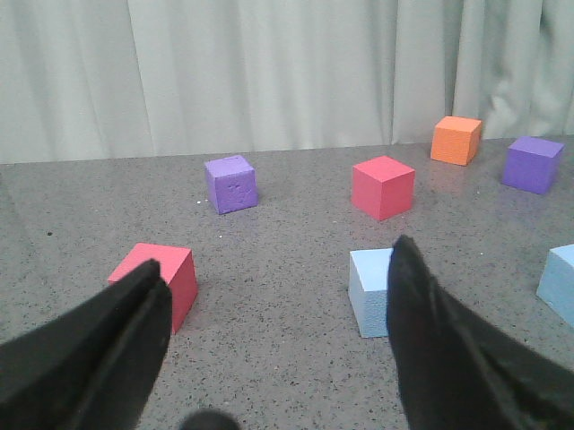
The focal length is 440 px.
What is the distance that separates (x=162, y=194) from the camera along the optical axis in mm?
690

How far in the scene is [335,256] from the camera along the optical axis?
53.3 centimetres

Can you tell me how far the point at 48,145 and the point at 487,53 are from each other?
80.0 cm

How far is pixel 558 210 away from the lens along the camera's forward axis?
0.60m

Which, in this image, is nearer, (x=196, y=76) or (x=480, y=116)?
(x=196, y=76)

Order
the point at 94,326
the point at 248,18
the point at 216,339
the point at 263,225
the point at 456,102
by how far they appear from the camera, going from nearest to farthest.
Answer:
the point at 94,326, the point at 216,339, the point at 263,225, the point at 248,18, the point at 456,102

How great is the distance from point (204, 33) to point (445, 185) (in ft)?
1.50

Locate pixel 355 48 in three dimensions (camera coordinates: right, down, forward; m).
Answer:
(0.115, -0.248, 0.746)

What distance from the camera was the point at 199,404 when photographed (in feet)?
1.20

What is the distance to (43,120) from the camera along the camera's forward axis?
0.79 metres

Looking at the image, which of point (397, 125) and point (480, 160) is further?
point (397, 125)

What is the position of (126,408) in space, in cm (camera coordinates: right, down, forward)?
(-3.2, 4.2, 8.7)

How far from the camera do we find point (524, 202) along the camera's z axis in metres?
0.62

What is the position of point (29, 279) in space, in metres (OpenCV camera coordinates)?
(-0.302, 0.099, 0.519)

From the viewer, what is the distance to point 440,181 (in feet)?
2.27

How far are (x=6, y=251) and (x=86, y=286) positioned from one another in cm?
15.3

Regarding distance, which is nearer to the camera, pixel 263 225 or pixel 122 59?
pixel 263 225

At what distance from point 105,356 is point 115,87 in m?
0.76

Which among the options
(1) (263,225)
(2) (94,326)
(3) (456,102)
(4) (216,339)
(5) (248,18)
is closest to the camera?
(2) (94,326)

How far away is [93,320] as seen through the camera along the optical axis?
3.07 inches

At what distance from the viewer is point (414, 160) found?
2.491ft

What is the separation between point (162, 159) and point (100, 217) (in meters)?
0.20

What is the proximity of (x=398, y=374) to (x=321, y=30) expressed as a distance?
2.305 feet
